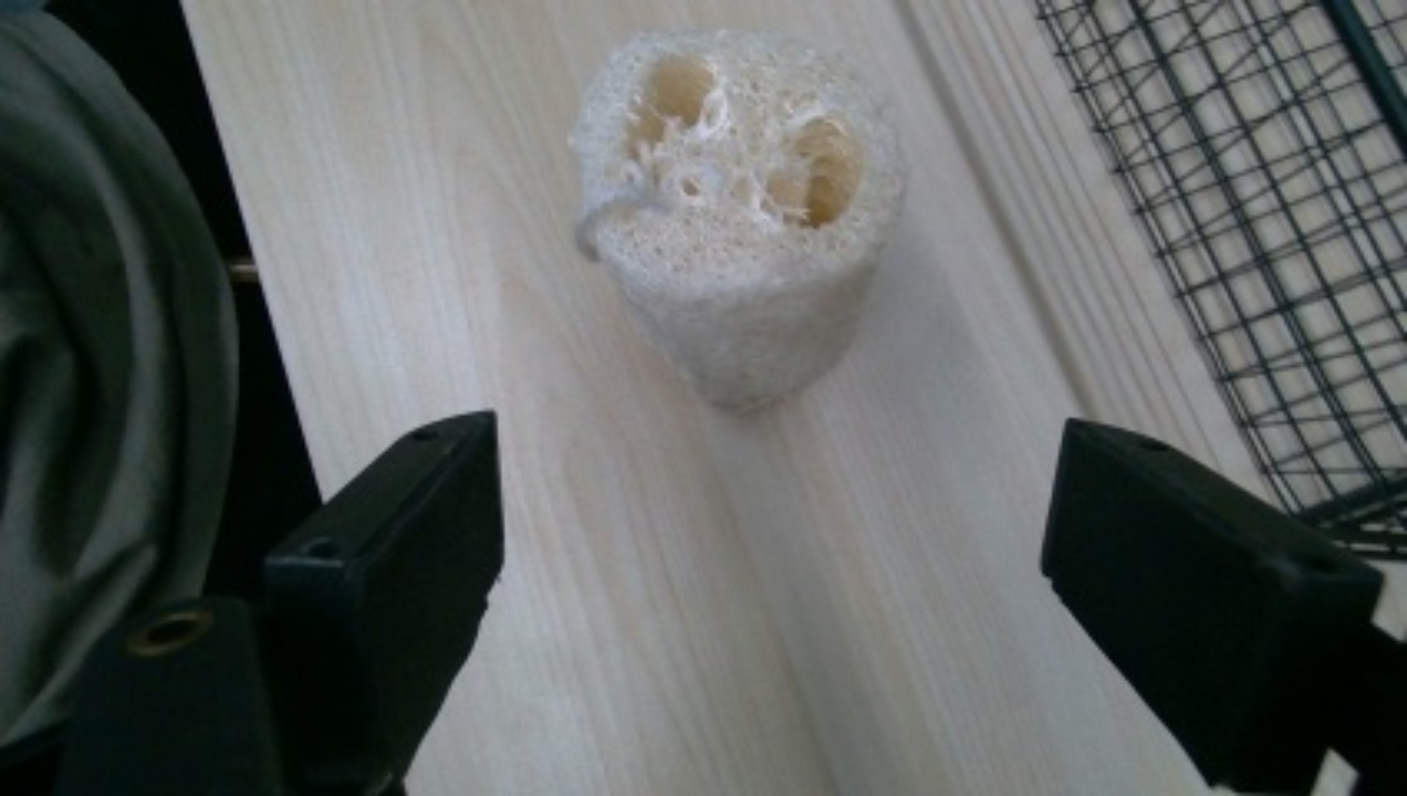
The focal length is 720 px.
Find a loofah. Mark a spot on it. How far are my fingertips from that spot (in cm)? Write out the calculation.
Where the fingertips would meet: at (759, 439), depth ~ 11.2 cm
Loofah: at (741, 207), depth ~ 12.4 cm
Forward = object depth - fingertip depth = 12.4 - 11.2 = 1.2 cm
Right of the fingertips ~ -0.2 cm
Down from the fingertips ~ -3.9 cm
Straight-line distance = sqrt(forward**2 + right**2 + down**2) = sqrt(1.2**2 + (-0.2)**2 + (-3.9)**2) = 4.1 cm
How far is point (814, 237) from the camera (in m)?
0.12
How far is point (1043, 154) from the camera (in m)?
0.21
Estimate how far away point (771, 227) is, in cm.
12.3
